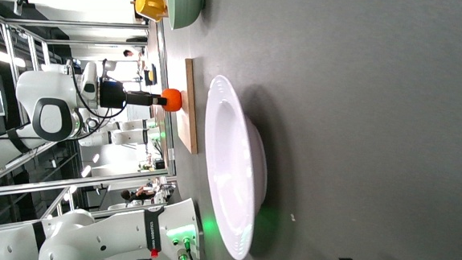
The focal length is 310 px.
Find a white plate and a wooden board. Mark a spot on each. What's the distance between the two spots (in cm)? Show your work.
White plate: at (235, 151), depth ≈ 40.8 cm
Wooden board: at (186, 117), depth ≈ 80.7 cm
Difference across the image ≈ 18.5 cm
Depth difference = 80.7 - 40.8 = 39.9 cm
Distance = sqrt(difference across the image^2 + depth difference^2) = sqrt(18.5^2 + 39.9^2) = 44.0 cm
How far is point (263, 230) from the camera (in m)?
0.367
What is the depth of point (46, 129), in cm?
65.4
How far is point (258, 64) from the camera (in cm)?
33.1
